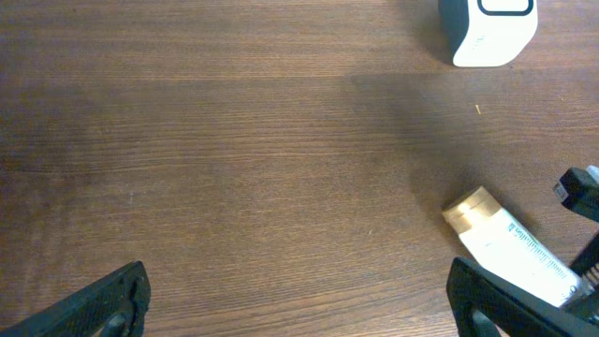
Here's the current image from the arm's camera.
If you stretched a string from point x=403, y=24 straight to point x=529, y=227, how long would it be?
Estimated: 300 millimetres.
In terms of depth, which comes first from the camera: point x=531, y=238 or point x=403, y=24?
Closer: point x=531, y=238
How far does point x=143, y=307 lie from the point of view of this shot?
93 millimetres or so.
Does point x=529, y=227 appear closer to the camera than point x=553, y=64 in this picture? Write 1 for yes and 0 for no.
1
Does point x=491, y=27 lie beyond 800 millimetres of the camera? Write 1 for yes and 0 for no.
0
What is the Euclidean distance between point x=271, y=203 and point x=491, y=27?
I get 326 millimetres.
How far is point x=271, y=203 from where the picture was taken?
I'd estimate 314 millimetres.
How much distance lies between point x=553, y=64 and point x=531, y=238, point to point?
My estimate is 295 millimetres.
